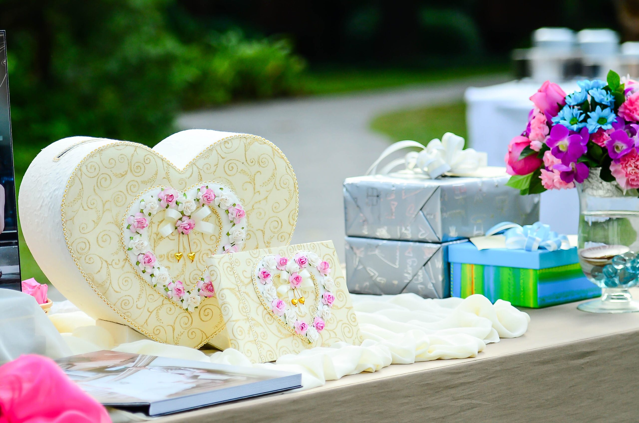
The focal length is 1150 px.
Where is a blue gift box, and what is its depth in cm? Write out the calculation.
Location: (518, 275)
Edges: (450, 268), (600, 289)
Span in the image = sqrt((600 - 450)**2 + (289 - 268)**2) = 151 px
Actual span ~ 26.6 cm
Distance = focal length * actual span / span in the image = 1150 * 26.6 / 151 = 202.6 cm
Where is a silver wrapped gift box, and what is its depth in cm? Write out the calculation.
Location: (432, 206)
Edges: (346, 208), (537, 206)
Span in the image = sqrt((537 - 346)**2 + (208 - 206)**2) = 191 px
Actual span ~ 35.0 cm
Distance = focal length * actual span / span in the image = 1150 * 35.0 / 191 = 210.7 cm
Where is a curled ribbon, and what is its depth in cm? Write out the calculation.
Location: (434, 158)
Edges: (374, 162), (486, 155)
Span in the image = sqrt((486 - 374)**2 + (162 - 155)**2) = 112 px
Actual span ~ 21.1 cm
Distance = focal length * actual span / span in the image = 1150 * 21.1 / 112 = 216.7 cm
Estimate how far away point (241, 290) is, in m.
1.75
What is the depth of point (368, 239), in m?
2.13
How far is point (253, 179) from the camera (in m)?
1.86
